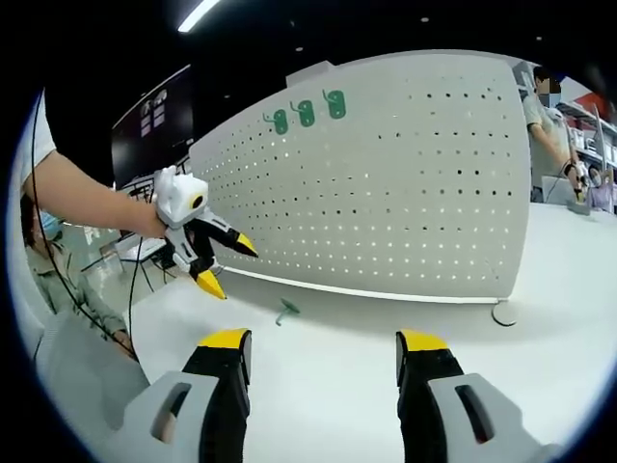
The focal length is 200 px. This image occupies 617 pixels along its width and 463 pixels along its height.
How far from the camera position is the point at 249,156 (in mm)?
355

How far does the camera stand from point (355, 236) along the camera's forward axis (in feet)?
1.04

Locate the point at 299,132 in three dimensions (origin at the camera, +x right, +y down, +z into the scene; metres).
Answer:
(-0.033, -0.165, 0.290)

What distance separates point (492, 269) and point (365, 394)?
0.813 ft

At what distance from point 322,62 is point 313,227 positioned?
10.081 feet

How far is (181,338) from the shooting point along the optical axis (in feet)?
0.93

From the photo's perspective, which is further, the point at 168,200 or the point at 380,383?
the point at 168,200

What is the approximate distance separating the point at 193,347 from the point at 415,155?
0.45 m

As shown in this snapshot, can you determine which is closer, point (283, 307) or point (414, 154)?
point (414, 154)

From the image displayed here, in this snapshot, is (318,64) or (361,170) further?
(318,64)

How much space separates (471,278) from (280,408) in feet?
1.03

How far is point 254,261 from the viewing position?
0.47m

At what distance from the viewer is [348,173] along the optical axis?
0.28m

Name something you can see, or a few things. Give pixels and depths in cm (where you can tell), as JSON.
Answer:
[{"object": "white pegboard", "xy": [386, 183], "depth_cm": 26.2}, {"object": "person", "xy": [549, 125]}]

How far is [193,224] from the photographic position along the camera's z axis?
29.0cm

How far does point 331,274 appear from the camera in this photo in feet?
1.21

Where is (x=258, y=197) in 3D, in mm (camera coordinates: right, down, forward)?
(-119, -78, 380)

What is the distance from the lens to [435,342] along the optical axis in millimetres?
79
